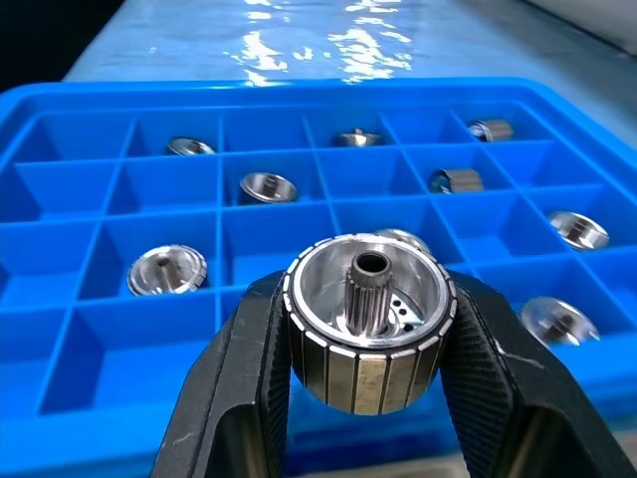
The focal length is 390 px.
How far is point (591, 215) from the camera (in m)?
0.227
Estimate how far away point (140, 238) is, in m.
0.192
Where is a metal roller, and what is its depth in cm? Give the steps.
Location: (368, 323)
Edges: (369, 234), (369, 414)
Size in pixels = 414 - 234 = 180 px
Actual size ≈ 3.9 cm
Distance from the camera = focal length * actual size / size in pixels = 390 * 3.9 / 180 = 8.4 cm
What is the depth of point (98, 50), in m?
0.423
